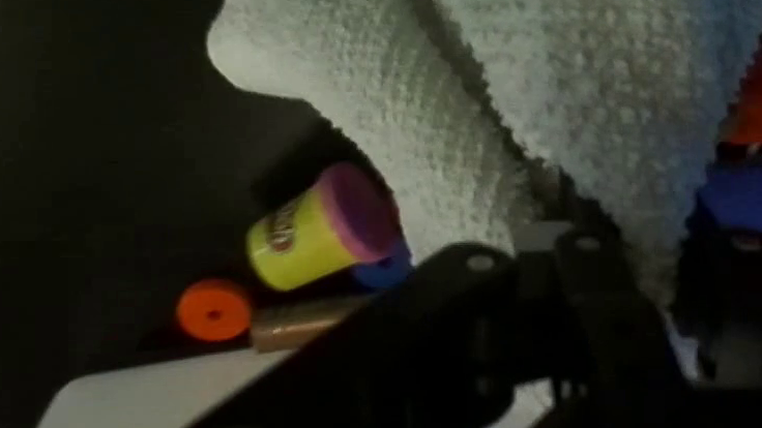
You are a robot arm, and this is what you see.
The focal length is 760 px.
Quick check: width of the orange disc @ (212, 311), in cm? 3.9 cm.
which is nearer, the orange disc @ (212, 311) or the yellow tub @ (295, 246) The yellow tub.
